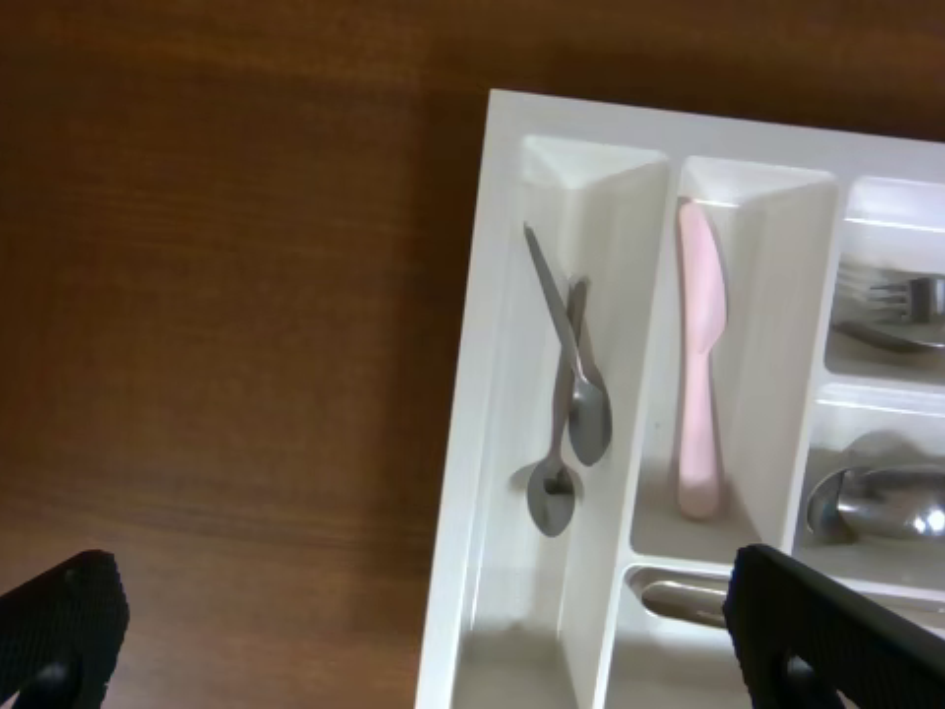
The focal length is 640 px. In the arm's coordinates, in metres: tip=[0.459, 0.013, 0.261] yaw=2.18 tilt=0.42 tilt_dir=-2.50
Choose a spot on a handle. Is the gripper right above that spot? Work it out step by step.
Handle: at (697, 446)
Going straight down, the gripper lands at: (434, 396)
Gap right in the image ≈ 0.148 m
Gap up in the image ≈ -0.025 m
Image right, in the arm's axes = (cos(yaw), sin(yaw)) = (cos(2.18), sin(2.18)) = (-0.572, 0.820)
Image up, in the arm's axes = (-sin(yaw), cos(yaw)) = (-0.820, -0.572)
Move = gap right * image right + gap up * image up = 0.148 * (-0.572, 0.820) + (-0.025) * (-0.820, -0.572) = (-0.064, 0.136) m
Target = tip + move = (0.459, 0.013) + (-0.064, 0.136) = (0.395, 0.149) m
Length of the move = sqrt((-0.064)^2 + 0.136^2) = 0.150 m
Lined up (within 0.02 m)? 0.150 >= 0.02, so no
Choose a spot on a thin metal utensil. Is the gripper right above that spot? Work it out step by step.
Thin metal utensil: at (550, 489)
Going straight down, the gripper lands at: (434, 396)
Gap right in the image ≈ 0.064 m
Gap up in the image ≈ -0.048 m
Image right, in the arm's axes = (cos(yaw), sin(yaw)) = (cos(2.18), sin(2.18)) = (-0.572, 0.820)
Image up, in the arm's axes = (-sin(yaw), cos(yaw)) = (-0.820, -0.572)
Move = gap right * image right + gap up * image up = 0.064 * (-0.572, 0.820) + (-0.048) * (-0.820, -0.572) = (0.003, 0.080) m
Target = tip + move = (0.459, 0.013) + (0.003, 0.080) = (0.462, 0.093) m
Length of the move = sqrt(0.003^2 + 0.080^2) = 0.080 m
Lined up (within 0.02 m)? 0.080 >= 0.02, so no
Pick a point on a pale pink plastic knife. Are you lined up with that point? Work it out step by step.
Pale pink plastic knife: at (701, 266)
Going straight down, the gripper lands at: (434, 396)
Gap right in the image ≈ 0.147 m
Gap up in the image ≈ 0.074 m
Image right, in the arm's axes = (cos(yaw), sin(yaw)) = (cos(2.18), sin(2.18)) = (-0.572, 0.820)
Image up, in the arm's axes = (-sin(yaw), cos(yaw)) = (-0.820, -0.572)
Move = gap right * image right + gap up * image up = 0.147 * (-0.572, 0.820) + 0.074 * (-0.820, -0.572) = (-0.145, 0.078) m
Target = tip + move = (0.459, 0.013) + (-0.145, 0.078) = (0.314, 0.091) m
Length of the move = sqrt((-0.145)^2 + 0.078^2) = 0.165 m
Lined up (within 0.02 m)? 0.165 >= 0.02, so no
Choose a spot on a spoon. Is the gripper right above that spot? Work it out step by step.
Spoon: at (904, 501)
Going straight down, the gripper lands at: (434, 396)
Gap right in the image ≈ 0.259 m
Gap up in the image ≈ -0.053 m
Image right, in the arm's axes = (cos(yaw), sin(yaw)) = (cos(2.18), sin(2.18)) = (-0.572, 0.820)
Image up, in the arm's axes = (-sin(yaw), cos(yaw)) = (-0.820, -0.572)
Move = gap right * image right + gap up * image up = 0.259 * (-0.572, 0.820) + (-0.053) * (-0.820, -0.572) = (-0.105, 0.243) m
Target = tip + move = (0.459, 0.013) + (-0.105, 0.243) = (0.354, 0.256) m
Length of the move = sqrt((-0.105)^2 + 0.243^2) = 0.265 m
Lined up (within 0.02 m)? 0.265 >= 0.02, so no
